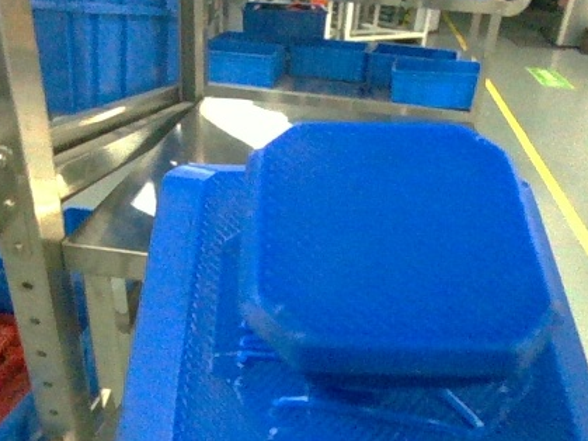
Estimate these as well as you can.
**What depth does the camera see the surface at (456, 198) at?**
Close to 6.4cm.

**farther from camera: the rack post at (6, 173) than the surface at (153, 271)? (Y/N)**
Y

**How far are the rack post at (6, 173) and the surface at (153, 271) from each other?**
~55.3cm

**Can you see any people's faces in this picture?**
No, none are visible.

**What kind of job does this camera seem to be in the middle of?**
It seems to be handling bins or items around a metal rack in a work area.

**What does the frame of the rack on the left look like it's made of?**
It looks like it's made of shiny metal.

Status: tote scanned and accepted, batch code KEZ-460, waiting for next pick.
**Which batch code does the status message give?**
KEZ-460

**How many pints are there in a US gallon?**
8 pints

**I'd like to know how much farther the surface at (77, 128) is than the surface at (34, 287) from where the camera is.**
The surface at (77, 128) is farther by 14.9cm.

